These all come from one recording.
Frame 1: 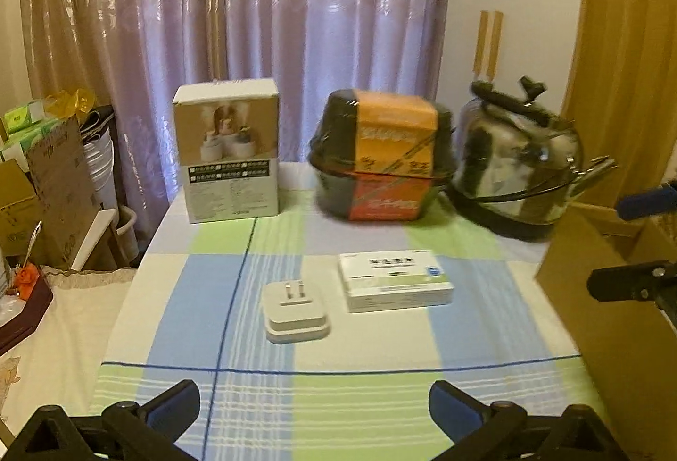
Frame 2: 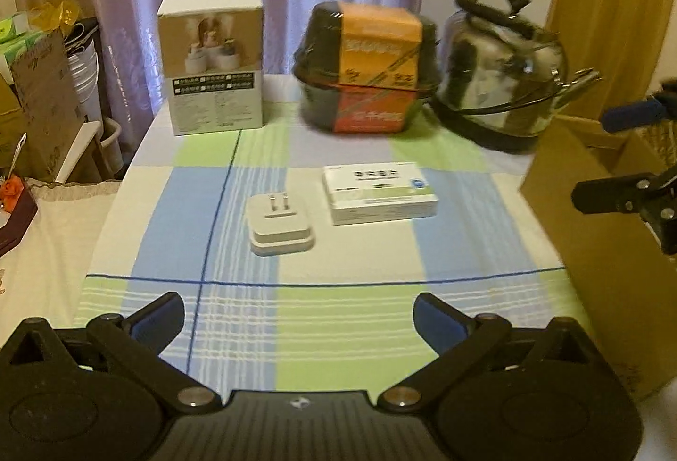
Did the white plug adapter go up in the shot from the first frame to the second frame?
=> Yes.
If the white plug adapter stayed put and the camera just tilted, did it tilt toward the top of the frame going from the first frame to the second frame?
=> No.
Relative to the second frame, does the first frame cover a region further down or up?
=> Up.
